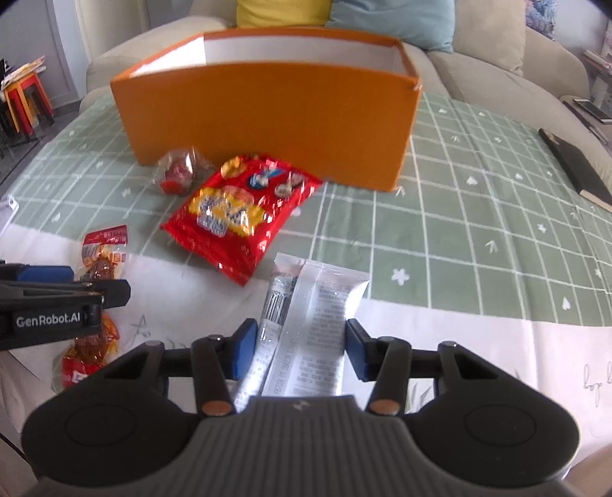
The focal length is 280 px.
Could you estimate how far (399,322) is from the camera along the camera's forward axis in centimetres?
18.8

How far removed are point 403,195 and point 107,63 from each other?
2.891 ft

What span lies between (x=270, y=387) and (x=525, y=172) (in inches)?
16.78

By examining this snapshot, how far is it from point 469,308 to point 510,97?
66.8 cm

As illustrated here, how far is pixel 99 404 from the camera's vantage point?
0.049 meters

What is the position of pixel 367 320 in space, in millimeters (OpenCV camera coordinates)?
(45, 43, 188)

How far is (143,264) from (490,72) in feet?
3.228

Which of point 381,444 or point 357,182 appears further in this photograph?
point 357,182

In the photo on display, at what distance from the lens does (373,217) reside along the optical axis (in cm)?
24.3

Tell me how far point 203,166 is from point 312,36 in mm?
253

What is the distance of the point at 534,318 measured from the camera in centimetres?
18.3

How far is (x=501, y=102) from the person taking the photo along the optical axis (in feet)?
1.536

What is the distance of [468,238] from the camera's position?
0.232 m

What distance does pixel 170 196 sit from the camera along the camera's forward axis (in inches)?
10.24

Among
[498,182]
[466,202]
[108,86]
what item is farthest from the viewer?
[108,86]

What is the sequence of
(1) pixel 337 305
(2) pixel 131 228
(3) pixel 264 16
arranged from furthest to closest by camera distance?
(3) pixel 264 16 > (2) pixel 131 228 > (1) pixel 337 305

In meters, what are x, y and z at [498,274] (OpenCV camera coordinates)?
(0.173, 0.014, 0.209)

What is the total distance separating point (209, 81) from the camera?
19.7 cm

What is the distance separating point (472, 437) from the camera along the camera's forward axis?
0.136ft

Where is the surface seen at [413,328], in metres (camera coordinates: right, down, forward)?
(0.078, 0.049, 0.184)

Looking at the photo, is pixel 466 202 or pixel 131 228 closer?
pixel 131 228

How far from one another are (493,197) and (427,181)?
85 millimetres
